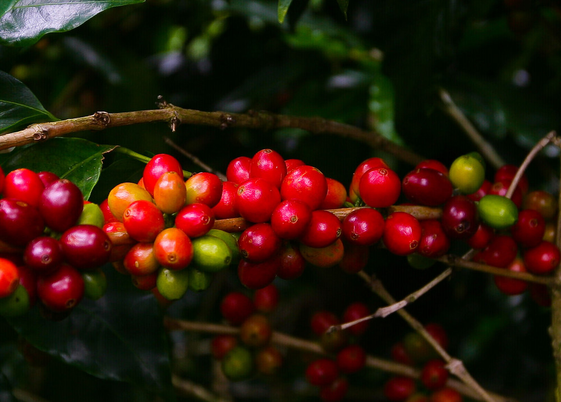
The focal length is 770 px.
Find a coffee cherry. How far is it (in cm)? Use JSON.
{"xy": [61, 204], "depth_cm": 21.8}
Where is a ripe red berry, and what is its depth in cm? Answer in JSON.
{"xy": [401, 233], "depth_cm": 24.9}
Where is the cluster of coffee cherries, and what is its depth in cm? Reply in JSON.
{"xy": [168, 230], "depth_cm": 23.1}
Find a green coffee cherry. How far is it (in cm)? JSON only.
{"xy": [467, 174], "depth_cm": 26.6}
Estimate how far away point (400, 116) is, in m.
0.360
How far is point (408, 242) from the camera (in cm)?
24.8
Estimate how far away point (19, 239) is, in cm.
21.7
